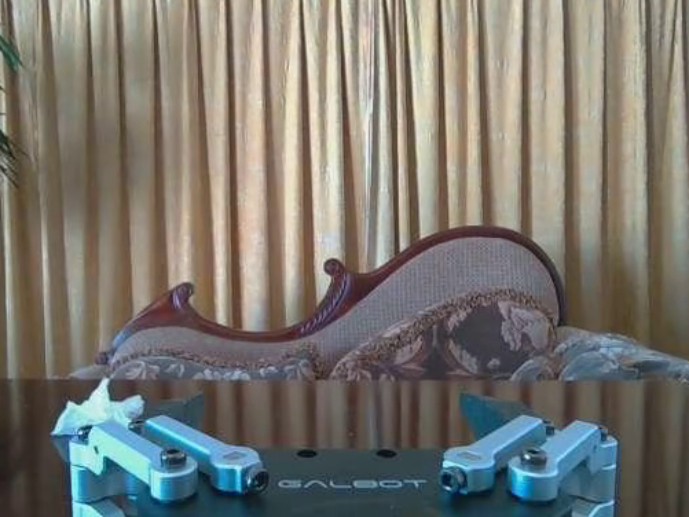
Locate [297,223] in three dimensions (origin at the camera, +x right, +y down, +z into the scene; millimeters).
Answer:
(-219, -162, 2499)

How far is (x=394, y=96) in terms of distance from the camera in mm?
2498

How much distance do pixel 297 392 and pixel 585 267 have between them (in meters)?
2.126

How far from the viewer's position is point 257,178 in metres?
2.488

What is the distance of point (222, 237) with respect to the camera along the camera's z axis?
8.207 feet

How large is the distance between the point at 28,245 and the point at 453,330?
2.081m

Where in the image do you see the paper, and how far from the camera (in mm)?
(99, 409), 522 mm

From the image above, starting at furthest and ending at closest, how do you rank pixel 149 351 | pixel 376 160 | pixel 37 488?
pixel 376 160
pixel 149 351
pixel 37 488

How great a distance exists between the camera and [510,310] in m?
1.673

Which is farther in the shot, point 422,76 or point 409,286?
point 422,76

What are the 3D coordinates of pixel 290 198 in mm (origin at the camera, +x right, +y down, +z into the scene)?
(-250, -276, 2496)

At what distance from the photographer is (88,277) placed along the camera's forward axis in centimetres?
253.4

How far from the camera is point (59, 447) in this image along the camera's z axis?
1.665 ft

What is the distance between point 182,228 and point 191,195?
162 mm

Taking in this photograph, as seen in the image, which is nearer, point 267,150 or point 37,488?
point 37,488

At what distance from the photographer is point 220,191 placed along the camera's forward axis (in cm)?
249.8

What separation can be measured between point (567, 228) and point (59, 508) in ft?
8.022

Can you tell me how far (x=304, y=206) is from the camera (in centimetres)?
249.7
